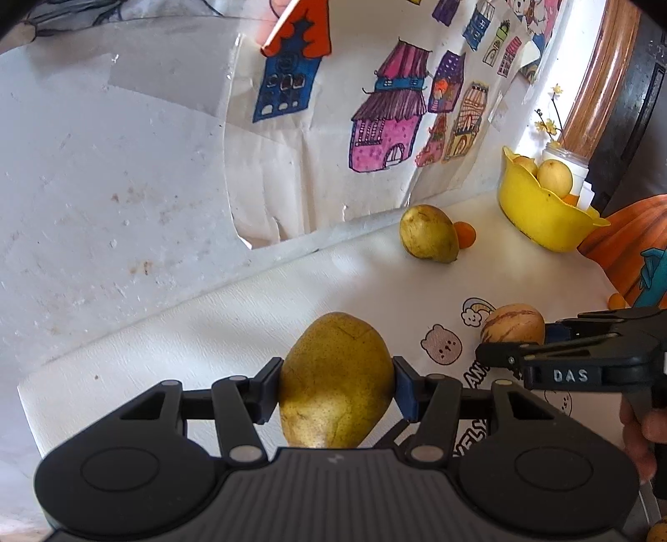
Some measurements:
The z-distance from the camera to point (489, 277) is 31.3 cm.
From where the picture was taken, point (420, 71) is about 18.8 cm away.
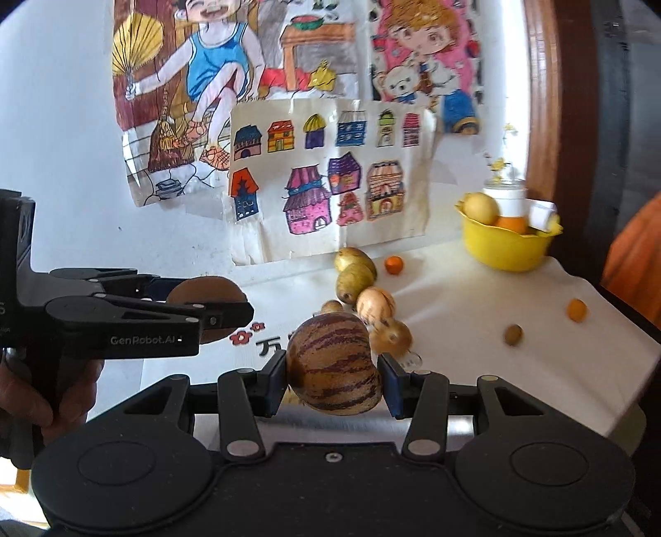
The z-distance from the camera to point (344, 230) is 51.7 cm.
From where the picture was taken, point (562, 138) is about 43.0 cm away.
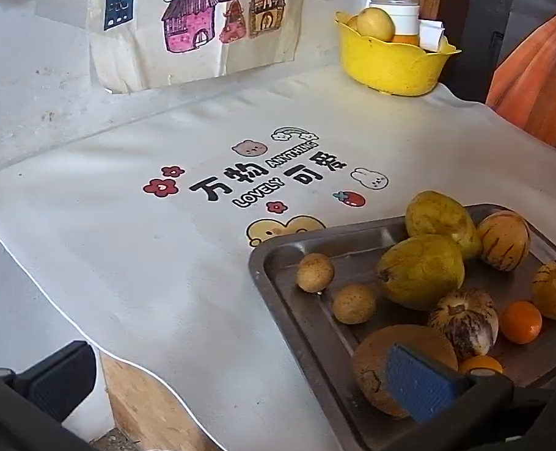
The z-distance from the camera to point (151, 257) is 32.4 cm.
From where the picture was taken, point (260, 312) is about 29.7 cm away.
